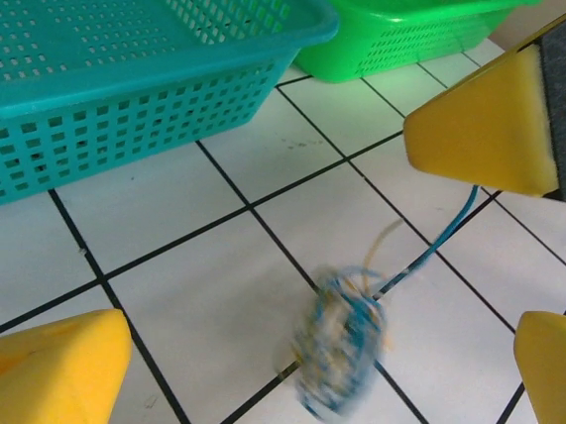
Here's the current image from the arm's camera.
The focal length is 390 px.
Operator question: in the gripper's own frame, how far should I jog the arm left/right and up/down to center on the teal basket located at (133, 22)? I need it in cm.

Move 16.8 cm left and 5.1 cm up.

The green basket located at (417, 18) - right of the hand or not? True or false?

true

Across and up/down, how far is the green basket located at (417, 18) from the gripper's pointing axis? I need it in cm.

Go 8.1 cm right and 5.5 cm up.

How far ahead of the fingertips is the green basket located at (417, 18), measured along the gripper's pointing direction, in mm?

Looks like 281 mm.

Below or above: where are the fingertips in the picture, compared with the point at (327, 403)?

In the picture, the fingertips are above the point at (327, 403).

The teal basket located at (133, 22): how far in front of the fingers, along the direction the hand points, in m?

0.312 m in the pointing direction.

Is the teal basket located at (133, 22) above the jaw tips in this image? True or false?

True.

